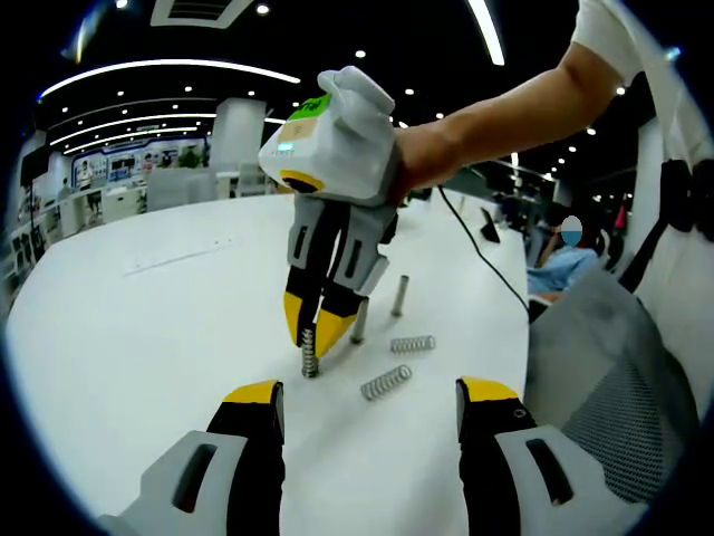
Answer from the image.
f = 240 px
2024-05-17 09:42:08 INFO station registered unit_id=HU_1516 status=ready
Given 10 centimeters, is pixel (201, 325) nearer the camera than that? no
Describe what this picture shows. A person's arm reaches over a white table with a white, black and yellow hand-held gripper that holds a small metal spring, with more springs and metal pins nearby.
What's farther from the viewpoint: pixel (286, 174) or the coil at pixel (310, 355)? the coil at pixel (310, 355)
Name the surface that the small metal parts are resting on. They are on a smooth white tabletop.
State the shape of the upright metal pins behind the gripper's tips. They are thin cylinders.
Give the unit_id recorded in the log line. HU_1516
